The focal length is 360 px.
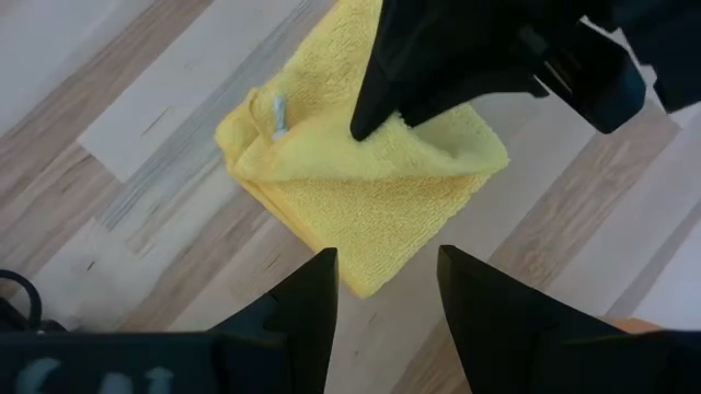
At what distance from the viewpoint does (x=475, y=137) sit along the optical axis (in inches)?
7.21

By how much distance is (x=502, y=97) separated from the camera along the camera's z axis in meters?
0.253

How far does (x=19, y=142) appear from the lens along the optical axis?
234mm

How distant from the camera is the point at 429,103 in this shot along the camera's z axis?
0.512 feet

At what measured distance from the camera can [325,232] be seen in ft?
0.748

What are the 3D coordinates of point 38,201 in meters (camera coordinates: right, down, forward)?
(-0.209, 0.001, 0.233)

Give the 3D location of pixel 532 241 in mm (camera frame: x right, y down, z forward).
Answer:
(127, 29, 250)

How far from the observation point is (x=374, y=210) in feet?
0.737

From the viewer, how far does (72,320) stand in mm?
232

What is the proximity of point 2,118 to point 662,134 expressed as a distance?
461mm

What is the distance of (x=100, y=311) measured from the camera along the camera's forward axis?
0.233 meters

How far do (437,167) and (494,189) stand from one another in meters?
0.096

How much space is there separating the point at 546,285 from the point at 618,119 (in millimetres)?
130

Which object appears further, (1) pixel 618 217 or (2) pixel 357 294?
(1) pixel 618 217

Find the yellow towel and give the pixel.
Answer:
(362, 187)

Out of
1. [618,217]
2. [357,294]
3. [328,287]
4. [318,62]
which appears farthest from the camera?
[618,217]

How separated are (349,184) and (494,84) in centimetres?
10.5

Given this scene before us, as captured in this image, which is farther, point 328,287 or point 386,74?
point 386,74
